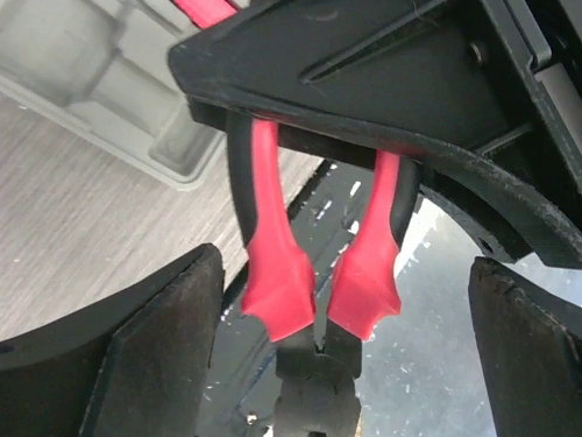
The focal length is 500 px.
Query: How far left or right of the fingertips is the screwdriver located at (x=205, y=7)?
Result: left: 8.5 centimetres
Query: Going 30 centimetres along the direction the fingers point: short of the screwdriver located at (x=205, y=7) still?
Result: nope
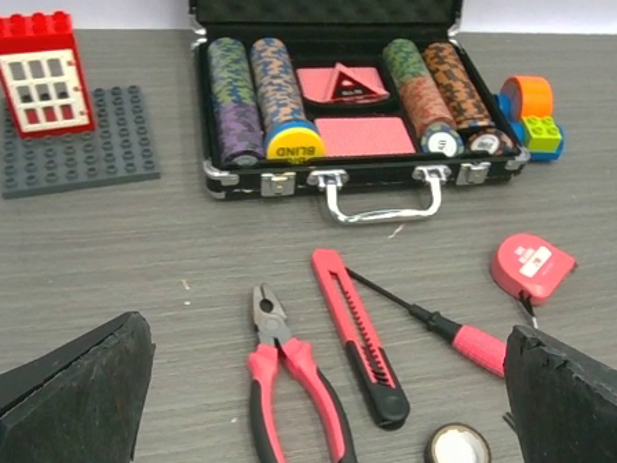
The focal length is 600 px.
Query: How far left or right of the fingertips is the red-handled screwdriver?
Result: right: 10.1 centimetres
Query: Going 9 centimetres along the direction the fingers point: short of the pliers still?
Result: yep
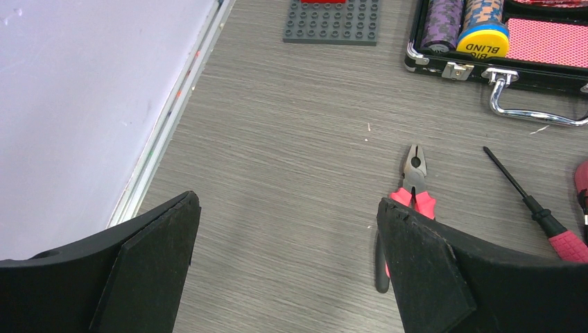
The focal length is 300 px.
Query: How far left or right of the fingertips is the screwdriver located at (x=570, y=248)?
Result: right: 25.7 centimetres
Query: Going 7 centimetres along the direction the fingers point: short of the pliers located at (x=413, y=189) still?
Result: yep
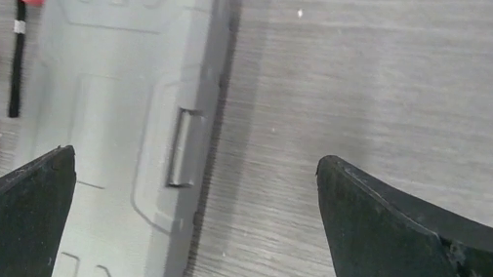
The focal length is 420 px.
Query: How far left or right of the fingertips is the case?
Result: left: 4.3 centimetres
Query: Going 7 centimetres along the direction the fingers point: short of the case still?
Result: yep
